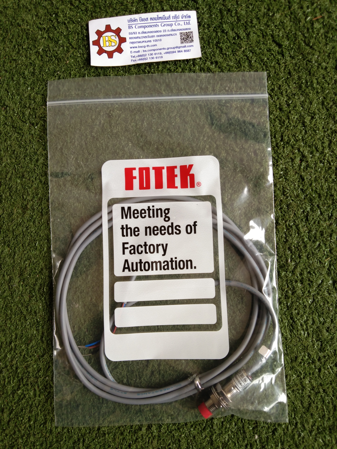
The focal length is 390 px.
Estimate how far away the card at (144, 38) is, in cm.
30.4
